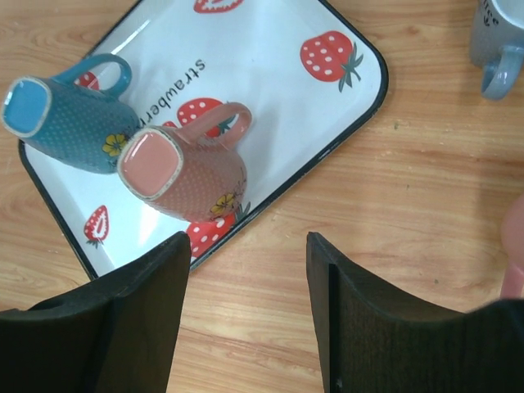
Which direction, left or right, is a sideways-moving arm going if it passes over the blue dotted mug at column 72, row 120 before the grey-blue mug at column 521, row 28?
Right
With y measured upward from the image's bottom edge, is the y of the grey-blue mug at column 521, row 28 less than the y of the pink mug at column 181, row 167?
No
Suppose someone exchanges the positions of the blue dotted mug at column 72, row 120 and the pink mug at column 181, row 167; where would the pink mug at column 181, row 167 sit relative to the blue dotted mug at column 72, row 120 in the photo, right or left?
Left
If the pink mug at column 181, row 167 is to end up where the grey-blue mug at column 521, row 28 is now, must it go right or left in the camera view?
Right
